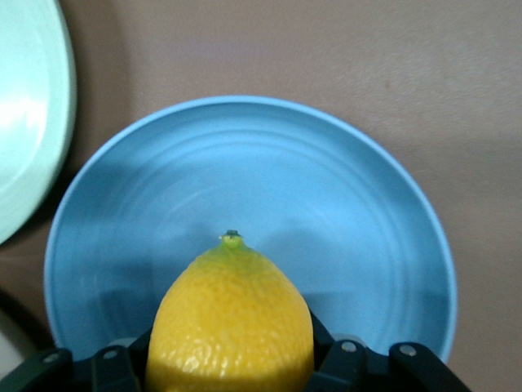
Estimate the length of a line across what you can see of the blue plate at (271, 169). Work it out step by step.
Actual size ≈ 18.5 cm
Opposite edges: (52, 226), (441, 228)
Size in the image = √((441 − 52)² + (228 − 226)²) = 389 px
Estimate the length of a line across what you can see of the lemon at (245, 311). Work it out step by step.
Actual size ≈ 5.4 cm
Opposite edges: (157, 311), (308, 311)
Size in the image = 308 − 157 = 151 px
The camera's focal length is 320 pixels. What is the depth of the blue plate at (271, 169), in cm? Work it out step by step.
Depth = focal length × actual size ÷ size in the image = 320 × 18.5 ÷ 389 = 15.2 cm
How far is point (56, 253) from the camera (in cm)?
15.5
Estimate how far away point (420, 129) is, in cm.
15.4
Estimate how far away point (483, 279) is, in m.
0.163
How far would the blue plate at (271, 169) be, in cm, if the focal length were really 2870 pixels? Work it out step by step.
Depth = focal length × actual size ÷ size in the image = 2870 × 18.5 ÷ 389 = 136.5 cm
